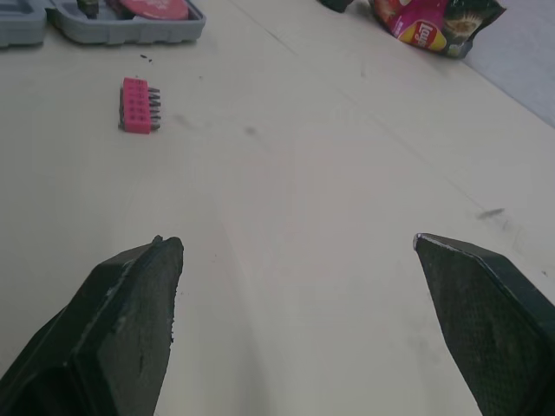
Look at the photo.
What distance is the point at (x=466, y=286) from the camera at?
(A) 8 centimetres
(B) 16 centimetres
A
Note to self: check how much farther the pink bit strip located at (x=137, y=105) is from the camera than the point at (x=469, y=331).
(A) 29 centimetres
(B) 13 centimetres
B
How far off is the point at (x=238, y=289) from whoever took this picture?
(A) 25 centimetres
(B) 7 centimetres
(C) 16 centimetres
(D) 10 centimetres
C
Relative to the camera, is the point at (x=506, y=373) farther off than the point at (x=205, y=133)?
(A) Yes
(B) No
B
i need the depth for the point at (x=455, y=312)
(A) 8 centimetres
(B) 14 centimetres
(C) 26 centimetres
(D) 4 centimetres
A
